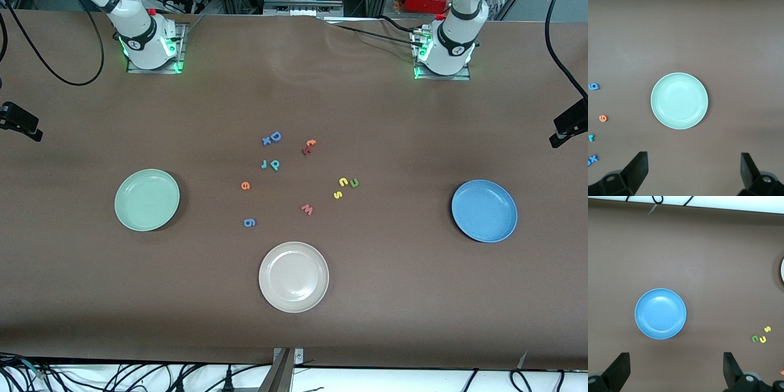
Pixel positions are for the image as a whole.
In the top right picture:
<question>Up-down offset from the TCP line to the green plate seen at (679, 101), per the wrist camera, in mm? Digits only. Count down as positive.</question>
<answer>-4</answer>
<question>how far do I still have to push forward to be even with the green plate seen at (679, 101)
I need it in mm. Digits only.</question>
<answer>407</answer>
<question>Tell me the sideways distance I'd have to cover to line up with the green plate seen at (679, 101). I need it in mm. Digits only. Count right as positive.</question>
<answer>-80</answer>
